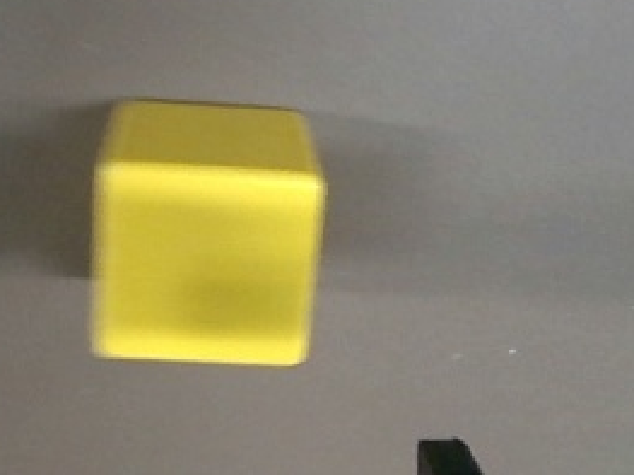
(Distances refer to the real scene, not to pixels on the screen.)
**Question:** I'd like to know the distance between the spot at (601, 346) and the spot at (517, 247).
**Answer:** 4.2 cm.

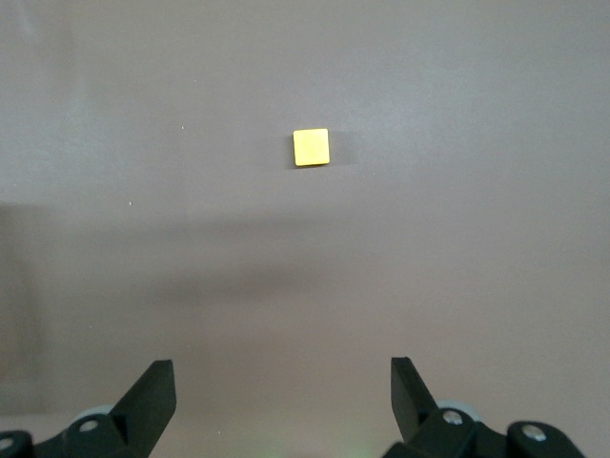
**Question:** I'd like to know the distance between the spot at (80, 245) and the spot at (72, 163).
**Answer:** 13.9 cm.

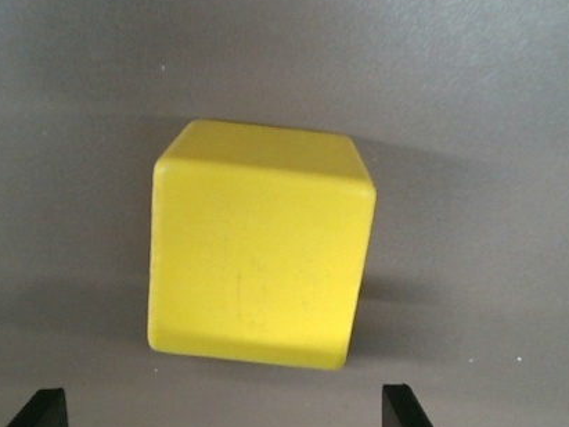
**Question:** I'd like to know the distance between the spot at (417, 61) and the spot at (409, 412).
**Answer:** 9.5 cm.

